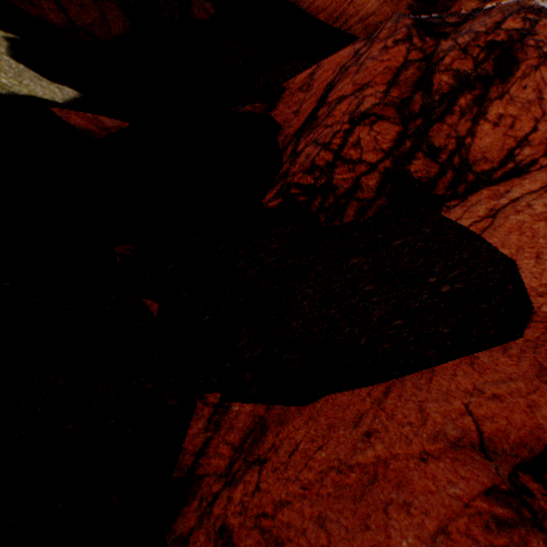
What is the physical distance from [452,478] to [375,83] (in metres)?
5.39

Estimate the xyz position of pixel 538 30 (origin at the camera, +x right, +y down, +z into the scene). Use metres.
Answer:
(3.62, -3.28, 5.99)

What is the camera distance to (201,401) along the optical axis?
13.4ft

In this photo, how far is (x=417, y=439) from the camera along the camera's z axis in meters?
3.15

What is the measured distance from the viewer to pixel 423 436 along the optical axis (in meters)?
3.18

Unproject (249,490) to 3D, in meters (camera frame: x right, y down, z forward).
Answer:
(-0.18, 1.72, 3.27)

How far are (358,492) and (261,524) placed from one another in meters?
0.76

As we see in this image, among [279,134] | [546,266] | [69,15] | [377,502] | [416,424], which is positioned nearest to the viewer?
[377,502]

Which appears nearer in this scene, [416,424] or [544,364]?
[416,424]

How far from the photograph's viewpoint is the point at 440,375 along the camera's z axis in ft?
12.0

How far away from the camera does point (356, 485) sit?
3023 mm

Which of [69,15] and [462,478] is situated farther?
[69,15]

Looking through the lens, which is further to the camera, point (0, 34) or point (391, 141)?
point (0, 34)

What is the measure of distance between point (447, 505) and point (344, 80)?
6345mm

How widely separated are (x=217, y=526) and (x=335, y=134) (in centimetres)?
486

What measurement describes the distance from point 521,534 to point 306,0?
72.7 ft

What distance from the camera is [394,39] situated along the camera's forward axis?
694cm

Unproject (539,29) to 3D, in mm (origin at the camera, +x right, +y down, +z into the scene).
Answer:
(3653, -3306, 6006)

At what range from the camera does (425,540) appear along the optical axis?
266 centimetres

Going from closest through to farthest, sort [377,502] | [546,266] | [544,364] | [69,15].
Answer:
[377,502] < [544,364] < [546,266] < [69,15]

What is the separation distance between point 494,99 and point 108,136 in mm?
5899

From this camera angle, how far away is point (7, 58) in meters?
7.87

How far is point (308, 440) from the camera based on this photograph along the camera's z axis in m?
3.47
